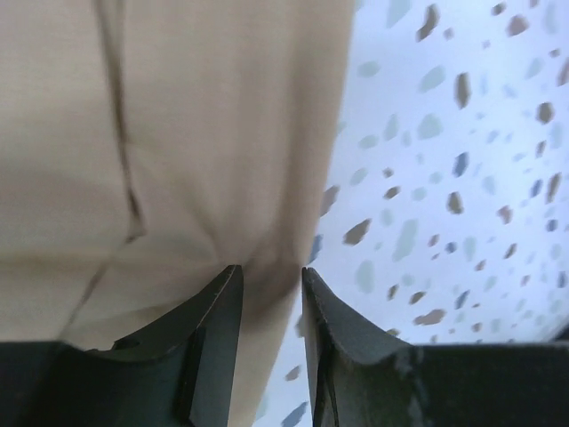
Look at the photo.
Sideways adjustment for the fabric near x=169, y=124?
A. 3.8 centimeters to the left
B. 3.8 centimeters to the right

A

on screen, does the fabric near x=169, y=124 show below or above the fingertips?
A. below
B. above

B

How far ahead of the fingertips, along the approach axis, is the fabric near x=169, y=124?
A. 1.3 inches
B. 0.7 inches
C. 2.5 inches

A

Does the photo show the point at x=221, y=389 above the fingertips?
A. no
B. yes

A

